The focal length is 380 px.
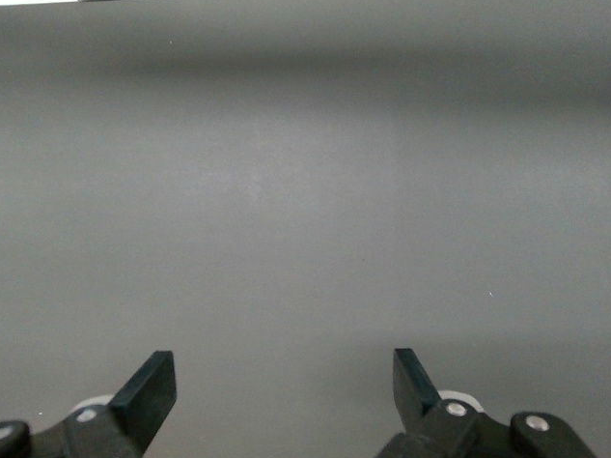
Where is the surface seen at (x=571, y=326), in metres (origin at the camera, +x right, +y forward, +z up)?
(0.382, 0.527, -0.139)

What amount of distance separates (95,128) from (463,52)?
0.58 meters

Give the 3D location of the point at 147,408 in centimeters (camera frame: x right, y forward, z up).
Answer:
(-5.4, 12.6, -6.1)

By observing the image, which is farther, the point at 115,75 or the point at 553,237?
the point at 115,75

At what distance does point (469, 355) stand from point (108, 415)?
21.17 inches

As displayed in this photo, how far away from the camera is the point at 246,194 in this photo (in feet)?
1.89

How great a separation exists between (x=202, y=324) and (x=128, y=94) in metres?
0.38

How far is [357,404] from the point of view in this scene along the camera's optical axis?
0.55 m

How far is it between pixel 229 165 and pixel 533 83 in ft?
1.53

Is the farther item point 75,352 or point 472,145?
point 75,352

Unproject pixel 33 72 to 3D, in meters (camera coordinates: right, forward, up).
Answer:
(-0.446, 0.614, 0.255)

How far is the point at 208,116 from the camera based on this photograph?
23.04 inches

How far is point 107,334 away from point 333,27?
1.948 feet

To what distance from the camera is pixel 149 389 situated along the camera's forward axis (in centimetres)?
12.8

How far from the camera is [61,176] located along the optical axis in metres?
0.60

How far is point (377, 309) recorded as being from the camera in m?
0.55

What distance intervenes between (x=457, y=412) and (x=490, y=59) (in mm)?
587

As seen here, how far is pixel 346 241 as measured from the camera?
0.56 metres

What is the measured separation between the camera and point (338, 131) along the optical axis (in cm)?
56.6

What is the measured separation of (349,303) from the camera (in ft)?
1.83

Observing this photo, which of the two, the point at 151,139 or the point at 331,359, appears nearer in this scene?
the point at 331,359
